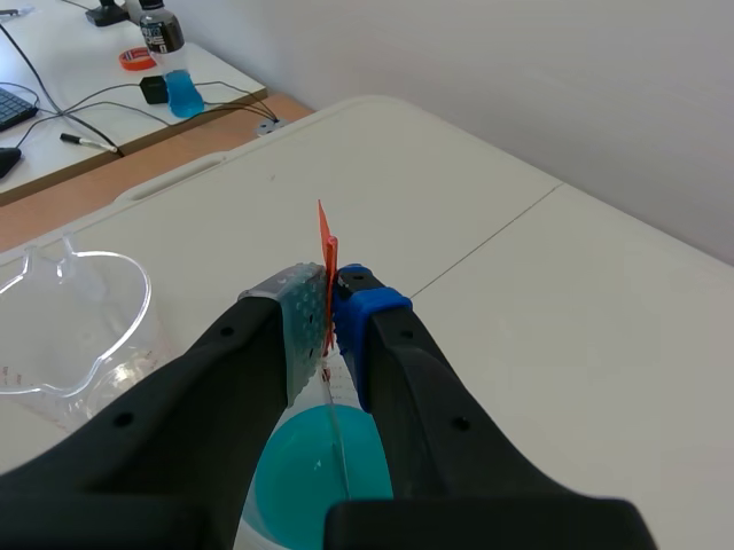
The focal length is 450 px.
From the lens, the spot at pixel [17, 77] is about 106.3cm away.
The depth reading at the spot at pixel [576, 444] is 26.8cm.
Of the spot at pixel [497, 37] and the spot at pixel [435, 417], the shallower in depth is the spot at pixel [435, 417].
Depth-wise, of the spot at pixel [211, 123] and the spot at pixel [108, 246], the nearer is the spot at pixel [108, 246].
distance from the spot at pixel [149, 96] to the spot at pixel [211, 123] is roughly 15.6cm
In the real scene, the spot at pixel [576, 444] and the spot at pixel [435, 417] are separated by 24.6cm, point to point.
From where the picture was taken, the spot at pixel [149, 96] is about 95.0cm away.
